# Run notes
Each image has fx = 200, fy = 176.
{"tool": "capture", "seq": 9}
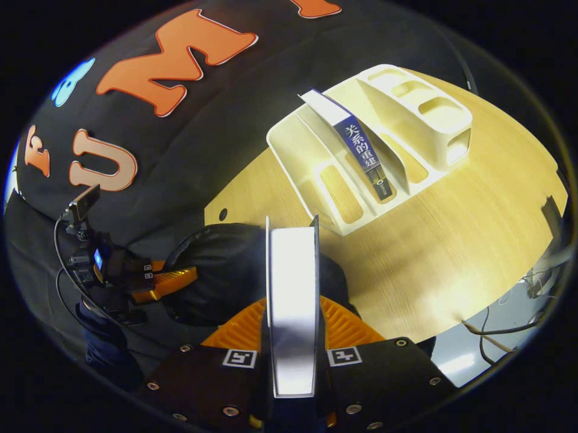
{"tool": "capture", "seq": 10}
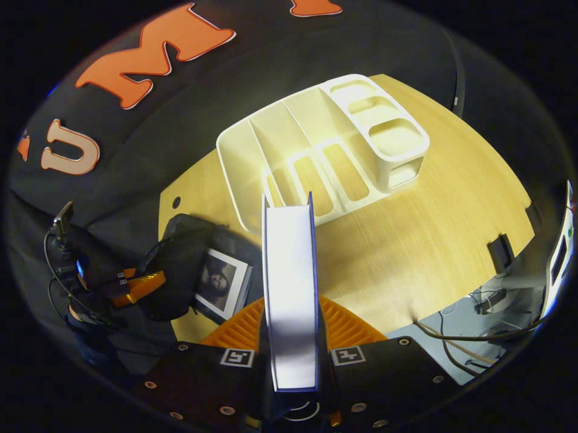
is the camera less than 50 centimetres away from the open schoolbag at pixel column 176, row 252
Yes
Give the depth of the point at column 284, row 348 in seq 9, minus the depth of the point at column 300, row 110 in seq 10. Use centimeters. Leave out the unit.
-23.8
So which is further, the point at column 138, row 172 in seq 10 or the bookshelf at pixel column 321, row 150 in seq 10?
point at column 138, row 172 in seq 10
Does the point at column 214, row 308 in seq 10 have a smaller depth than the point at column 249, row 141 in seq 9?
Yes
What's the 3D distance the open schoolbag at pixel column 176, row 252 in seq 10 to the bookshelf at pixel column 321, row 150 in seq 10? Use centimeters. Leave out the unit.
42.7
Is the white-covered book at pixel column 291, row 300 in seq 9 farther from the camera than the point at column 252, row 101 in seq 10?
No
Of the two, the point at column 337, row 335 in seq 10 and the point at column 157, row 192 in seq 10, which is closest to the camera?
point at column 337, row 335 in seq 10
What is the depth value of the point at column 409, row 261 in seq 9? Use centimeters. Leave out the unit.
27.6
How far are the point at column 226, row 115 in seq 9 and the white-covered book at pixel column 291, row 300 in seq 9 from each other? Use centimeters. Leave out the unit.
56.6
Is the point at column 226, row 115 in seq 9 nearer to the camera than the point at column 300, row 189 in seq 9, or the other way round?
point at column 300, row 189 in seq 9
